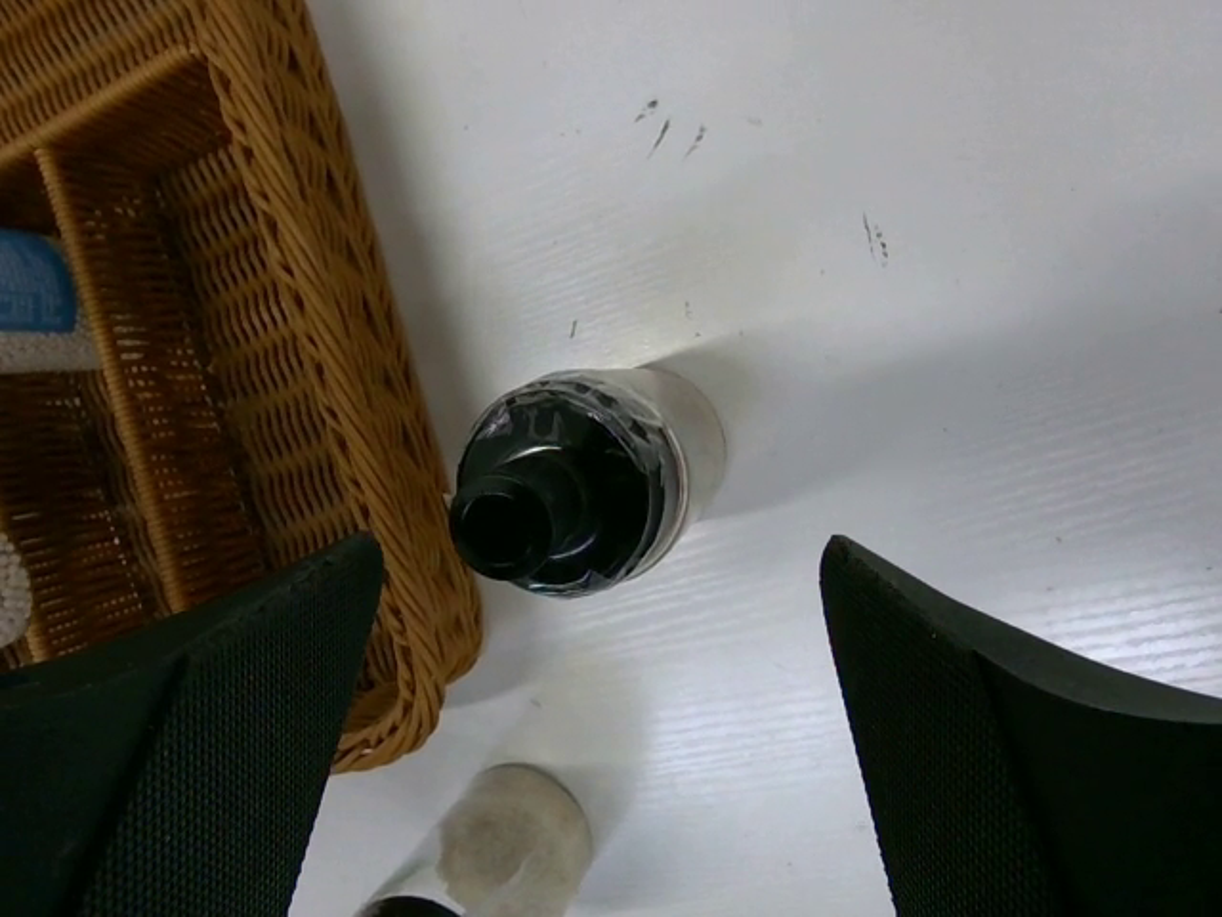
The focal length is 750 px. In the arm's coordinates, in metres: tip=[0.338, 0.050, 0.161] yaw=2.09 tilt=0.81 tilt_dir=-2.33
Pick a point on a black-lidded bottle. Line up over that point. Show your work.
Black-lidded bottle: pixel (587, 469)
Where the gripper would land: (661, 509)
Offset right in the picture ≈ -0.016 m
Offset up in the picture ≈ 0.012 m
Picture right, in the arm's axes = (cos(yaw), sin(yaw)) = (cos(2.09), sin(2.09)) = (-0.496, 0.868)
Picture up, in the arm's axes = (-sin(yaw), cos(yaw)) = (-0.868, -0.496)
Move = offset right * picture right + offset up * picture up = -0.016 * (-0.496, 0.868) + 0.012 * (-0.868, -0.496) = (-0.002, -0.020) m
Target = tip + move = (0.338, 0.050) + (-0.002, -0.020) = (0.336, 0.030) m
Length of the move = sqrt((-0.002)^2 + (-0.020)^2) = 0.02010 m
Lined up already (within 0.02 m)? 0.02010 >= 0.02, so no
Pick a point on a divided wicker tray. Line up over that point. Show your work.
Divided wicker tray: pixel (249, 428)
Where the gripper would land: (661, 509)
Offset right in the picture ≈ -0.217 m
Offset up in the picture ≈ 0.012 m
Picture right, in the arm's axes = (cos(yaw), sin(yaw)) = (cos(2.09), sin(2.09)) = (-0.496, 0.868)
Picture up, in the arm's axes = (-sin(yaw), cos(yaw)) = (-0.868, -0.496)
Move = offset right * picture right + offset up * picture up = -0.217 * (-0.496, 0.868) + 0.012 * (-0.868, -0.496) = (0.097, -0.194) m
Target = tip + move = (0.338, 0.050) + (0.097, -0.194) = (0.435, -0.144) m
Length of the move = sqrt(0.097^2 + (-0.194)^2) = 0.217 m
Lined up already (within 0.02 m)? 0.217 >= 0.02, so no
